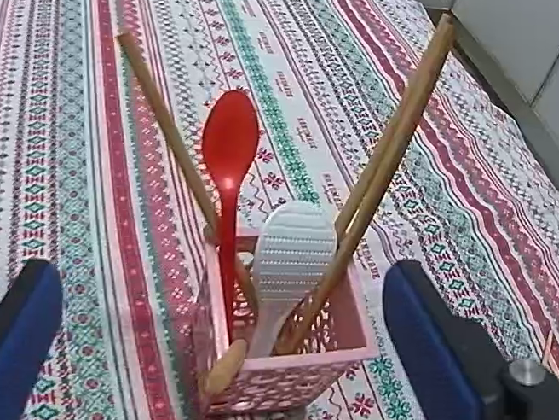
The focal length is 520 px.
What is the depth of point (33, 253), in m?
0.33
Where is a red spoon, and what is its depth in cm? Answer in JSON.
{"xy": [232, 124], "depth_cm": 23.1}
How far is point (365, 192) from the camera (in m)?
0.24
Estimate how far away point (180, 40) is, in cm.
55.0
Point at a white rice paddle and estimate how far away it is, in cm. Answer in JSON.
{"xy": [297, 240], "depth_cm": 24.7}
